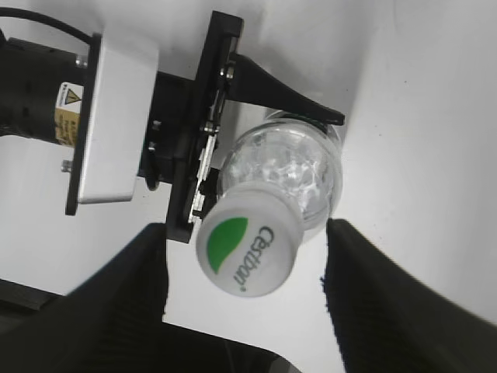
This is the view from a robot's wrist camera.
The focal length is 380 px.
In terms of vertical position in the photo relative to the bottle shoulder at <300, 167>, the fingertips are further down.
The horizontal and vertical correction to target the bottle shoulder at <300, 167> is 2.2 cm right and 1.2 cm up.
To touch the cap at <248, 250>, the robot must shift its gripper 0.0 cm right, 0.9 cm up and 1.2 cm back.
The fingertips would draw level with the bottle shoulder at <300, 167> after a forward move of 3.9 cm.
